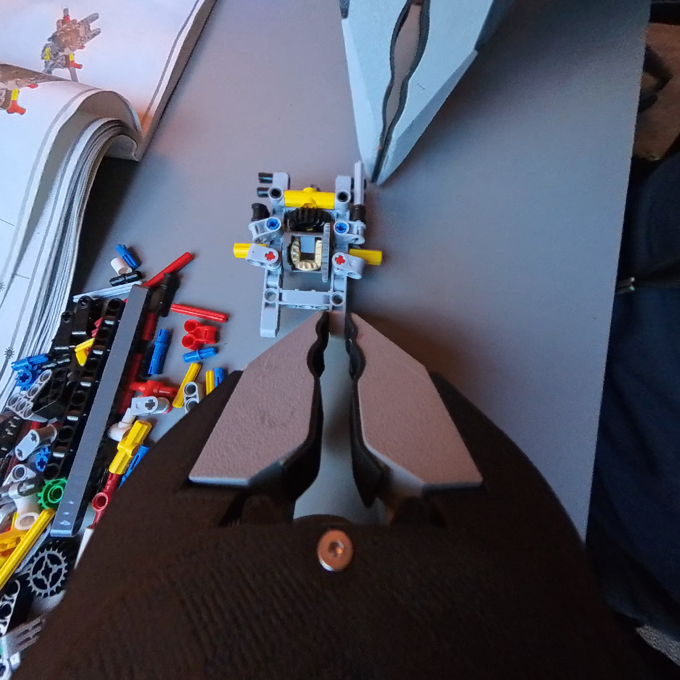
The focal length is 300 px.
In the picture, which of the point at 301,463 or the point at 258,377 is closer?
the point at 301,463

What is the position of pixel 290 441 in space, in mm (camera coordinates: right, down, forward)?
(-12, 25, 72)

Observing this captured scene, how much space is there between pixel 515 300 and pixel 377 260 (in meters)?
0.074

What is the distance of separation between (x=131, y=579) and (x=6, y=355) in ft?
0.596

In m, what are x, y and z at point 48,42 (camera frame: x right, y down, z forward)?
(-0.213, -0.216, 0.218)

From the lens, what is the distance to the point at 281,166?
0.605 ft

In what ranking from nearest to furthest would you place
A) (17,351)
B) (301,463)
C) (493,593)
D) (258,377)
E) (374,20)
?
(493,593)
(301,463)
(258,377)
(374,20)
(17,351)

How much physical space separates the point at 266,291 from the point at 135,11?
10.17 inches

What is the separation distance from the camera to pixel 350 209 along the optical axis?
0.490 ft

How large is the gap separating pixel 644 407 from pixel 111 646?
0.219 metres

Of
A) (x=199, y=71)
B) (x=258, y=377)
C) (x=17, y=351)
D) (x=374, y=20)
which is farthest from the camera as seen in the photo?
(x=199, y=71)

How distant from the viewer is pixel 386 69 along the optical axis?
13.4cm

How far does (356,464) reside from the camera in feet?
0.251

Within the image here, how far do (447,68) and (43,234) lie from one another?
21.7 centimetres

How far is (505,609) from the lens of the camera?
4.3cm

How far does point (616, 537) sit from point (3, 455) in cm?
35.3

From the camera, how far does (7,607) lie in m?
0.125

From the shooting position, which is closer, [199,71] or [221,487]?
[221,487]

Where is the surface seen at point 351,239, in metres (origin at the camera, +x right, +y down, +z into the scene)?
(0.005, -0.048, 0.145)

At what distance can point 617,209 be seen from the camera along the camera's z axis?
163 mm

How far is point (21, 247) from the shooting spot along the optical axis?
0.518 feet

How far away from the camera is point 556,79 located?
0.187 m
